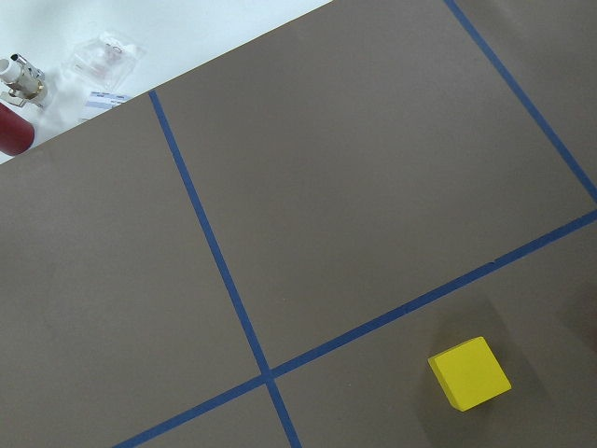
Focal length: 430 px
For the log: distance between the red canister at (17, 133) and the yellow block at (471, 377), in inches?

28.1 inches

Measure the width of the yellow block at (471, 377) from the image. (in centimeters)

5.4 centimeters

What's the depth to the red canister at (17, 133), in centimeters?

67.0 centimeters

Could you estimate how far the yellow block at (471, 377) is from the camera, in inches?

15.3 inches

